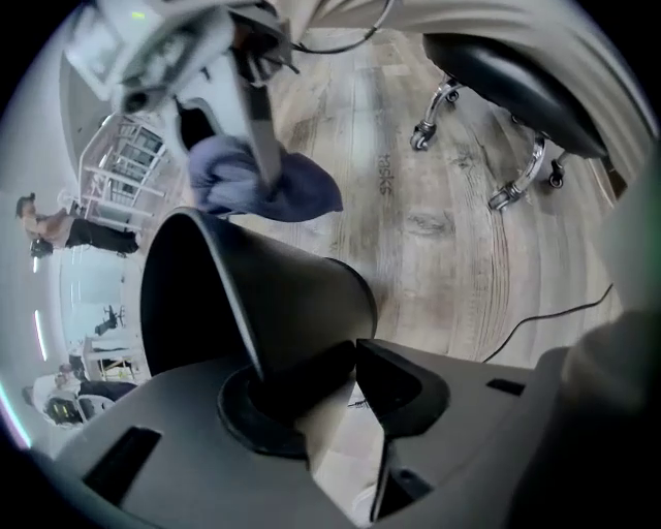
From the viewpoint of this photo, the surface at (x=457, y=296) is 22 centimetres away.
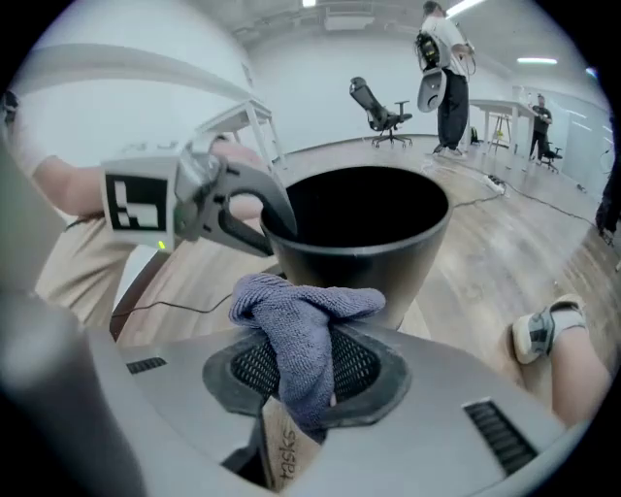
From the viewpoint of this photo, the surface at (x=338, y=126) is 280 centimetres away.
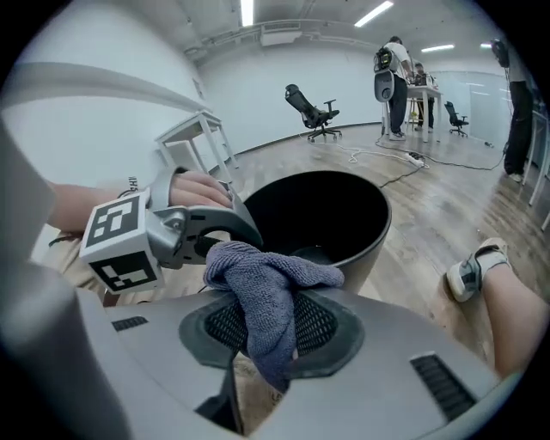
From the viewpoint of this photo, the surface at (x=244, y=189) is 105 centimetres away.
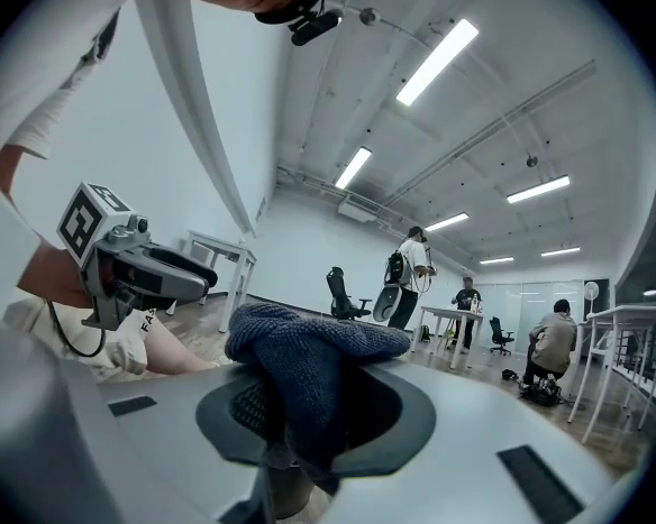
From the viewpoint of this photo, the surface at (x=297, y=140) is 287 centimetres away.
